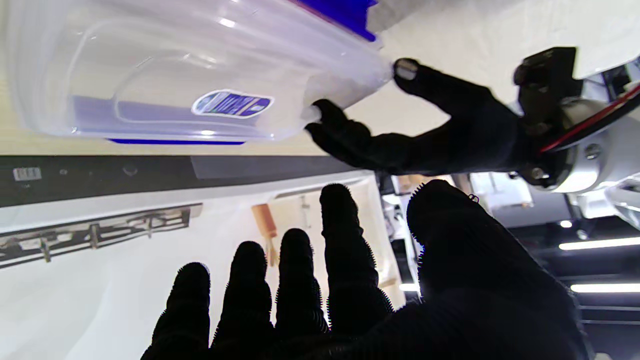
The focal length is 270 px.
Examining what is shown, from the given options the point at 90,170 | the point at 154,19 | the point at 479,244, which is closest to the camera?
the point at 479,244

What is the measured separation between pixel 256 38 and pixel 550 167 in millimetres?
249

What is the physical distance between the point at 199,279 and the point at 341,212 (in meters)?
0.071

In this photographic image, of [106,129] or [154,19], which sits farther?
[106,129]

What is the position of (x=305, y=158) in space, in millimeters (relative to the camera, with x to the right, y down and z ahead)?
(-15, -70, 829)

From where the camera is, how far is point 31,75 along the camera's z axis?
108mm

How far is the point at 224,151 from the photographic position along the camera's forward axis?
600 mm

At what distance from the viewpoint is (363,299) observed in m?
0.094

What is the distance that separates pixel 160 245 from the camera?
0.461 metres

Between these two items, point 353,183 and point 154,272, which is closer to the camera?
point 154,272

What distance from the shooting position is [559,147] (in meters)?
0.210

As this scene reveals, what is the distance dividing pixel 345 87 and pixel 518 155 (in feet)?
0.498

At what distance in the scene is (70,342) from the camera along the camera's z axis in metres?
0.339

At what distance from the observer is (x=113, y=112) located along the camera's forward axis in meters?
0.148

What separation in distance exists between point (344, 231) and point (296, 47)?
0.092 metres

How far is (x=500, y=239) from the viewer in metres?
0.068

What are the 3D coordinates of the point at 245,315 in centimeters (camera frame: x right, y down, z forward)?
(-2.6, 5.4, 11.0)

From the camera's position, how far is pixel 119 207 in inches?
16.97

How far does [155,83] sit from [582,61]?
0.701 m

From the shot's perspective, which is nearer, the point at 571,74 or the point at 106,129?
the point at 106,129

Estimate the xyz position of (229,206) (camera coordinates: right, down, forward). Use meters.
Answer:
(-0.175, 0.054, 0.590)

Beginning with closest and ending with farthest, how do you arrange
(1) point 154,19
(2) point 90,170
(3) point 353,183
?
(1) point 154,19 → (2) point 90,170 → (3) point 353,183

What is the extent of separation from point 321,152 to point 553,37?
58.7cm
